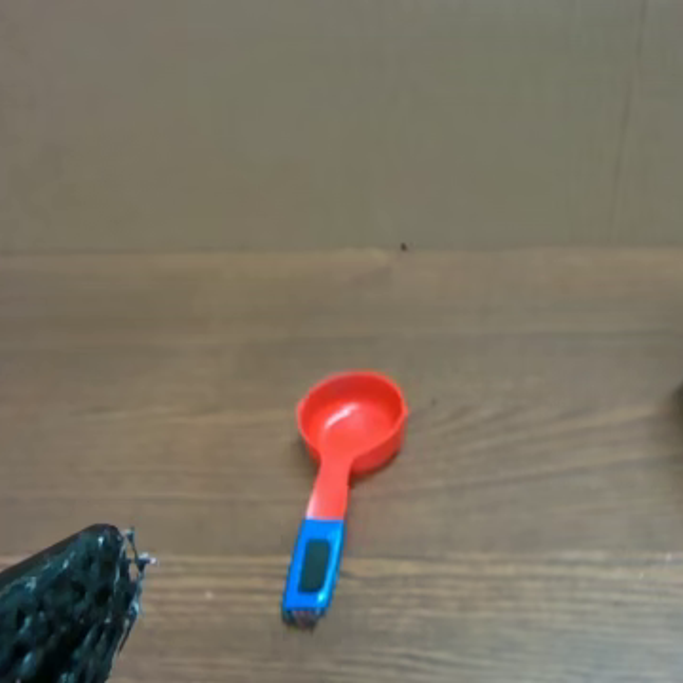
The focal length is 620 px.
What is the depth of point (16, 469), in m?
0.375
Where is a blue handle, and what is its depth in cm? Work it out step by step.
Pixel: (323, 532)
Edges: (302, 624), (323, 520)
Size in pixels = sqrt((323 - 302)^2 + (624 - 520)^2) = 106 px
True size ≈ 4.9 cm
Depth = focal length * true size / size in pixels = 620 * 4.9 / 106 = 28.7 cm
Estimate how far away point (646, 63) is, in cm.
53.1
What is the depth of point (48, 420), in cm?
41.2
